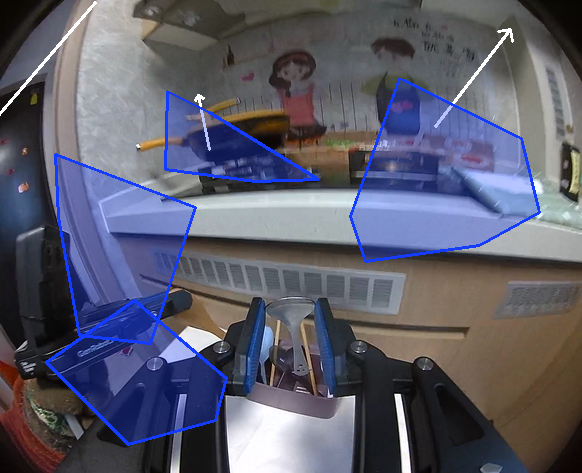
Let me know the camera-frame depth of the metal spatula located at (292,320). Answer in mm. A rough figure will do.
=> approx. 123 millimeters
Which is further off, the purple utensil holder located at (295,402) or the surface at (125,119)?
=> the surface at (125,119)
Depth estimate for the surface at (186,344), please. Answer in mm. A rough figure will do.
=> approx. 482 millimeters
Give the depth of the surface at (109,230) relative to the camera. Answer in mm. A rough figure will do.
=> approx. 541 millimeters
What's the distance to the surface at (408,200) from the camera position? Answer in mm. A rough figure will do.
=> approx. 256 millimeters
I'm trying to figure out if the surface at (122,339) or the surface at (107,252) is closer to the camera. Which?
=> the surface at (122,339)
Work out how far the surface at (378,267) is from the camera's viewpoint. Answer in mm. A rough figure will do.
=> approx. 315 millimeters
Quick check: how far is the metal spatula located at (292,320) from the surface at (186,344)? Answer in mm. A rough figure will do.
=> approx. 487 millimeters
